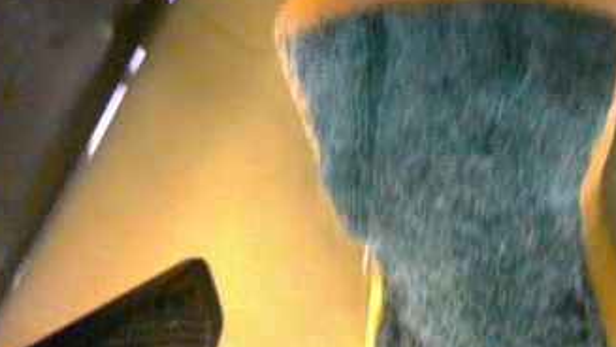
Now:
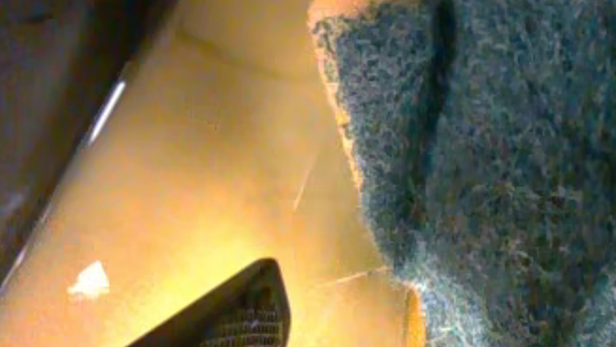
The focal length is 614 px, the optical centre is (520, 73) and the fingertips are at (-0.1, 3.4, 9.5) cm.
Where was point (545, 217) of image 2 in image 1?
[462, 180]
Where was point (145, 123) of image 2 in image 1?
[148, 111]
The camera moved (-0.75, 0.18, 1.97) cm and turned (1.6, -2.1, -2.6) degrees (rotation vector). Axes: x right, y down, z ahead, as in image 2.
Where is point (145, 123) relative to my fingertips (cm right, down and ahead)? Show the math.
Same point in image 1: (148, 111)
Lens distortion: too large to triangulate
Depth by eye ≈ 9.5 cm
Right of the camera = (x − centre x) × depth / focal length = (145 − 520) × 9.5 / 614 = -5.8 cm
Down from the camera = (y − centre y) × depth / focal length = (123 − 73) × 9.5 / 614 = 0.8 cm
From the fingertips = (right, down, depth) − fingertips = (-5.8, 0.8, 9.5) − (-0.1, 3.4, 9.5) = (-5.7, -2.6, 0.0) cm
Would closing now pinch that exact spot? no
